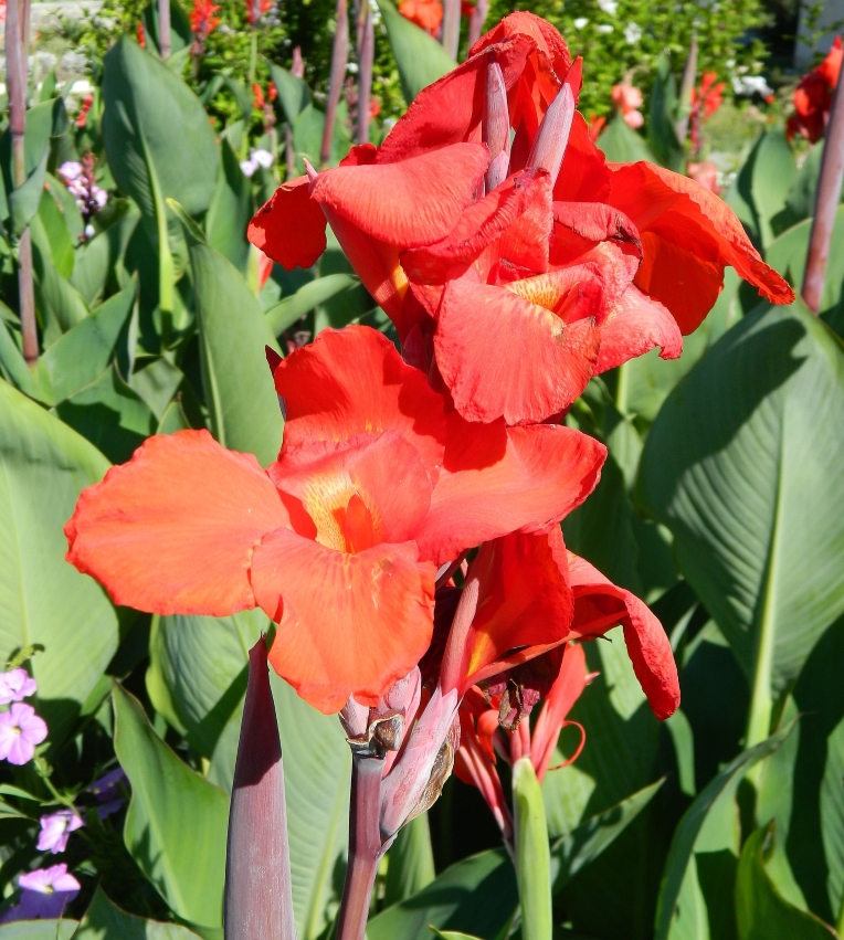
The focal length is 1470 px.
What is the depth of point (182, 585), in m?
0.36
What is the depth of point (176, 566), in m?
0.37
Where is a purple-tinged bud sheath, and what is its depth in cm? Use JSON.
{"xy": [496, 127], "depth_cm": 39.6}
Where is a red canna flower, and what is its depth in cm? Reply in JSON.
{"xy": [515, 234], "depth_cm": 38.9}
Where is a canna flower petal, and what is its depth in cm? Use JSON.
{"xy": [177, 526], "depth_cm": 37.6}
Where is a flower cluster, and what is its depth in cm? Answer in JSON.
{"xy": [436, 424], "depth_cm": 39.2}
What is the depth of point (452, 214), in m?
0.37
